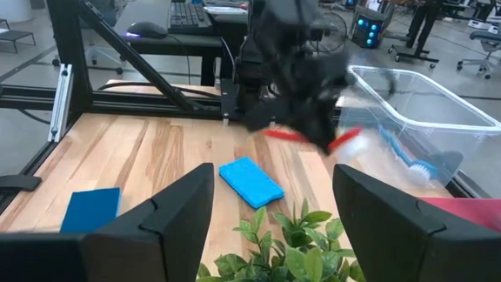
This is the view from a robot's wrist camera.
Give the depth of the plant relative to the camera. Tell me briefly.

Its depth is about 0.186m.

What translation, sideways and vertical only, points the jaws at the plant? Tell me briefly.

0.028m right and 0.094m down.

Find the gripper-frame vertical offset from the pointing axis to the blue sponge at (243, 176). Tell me briefly.

Go 0.195m down.

do i go right to grab the blue sponge at (243, 176)?

No

how far in front of the tool tip is the blue sponge at (243, 176), along the approach
Tell me briefly.

Estimated 0.326m.

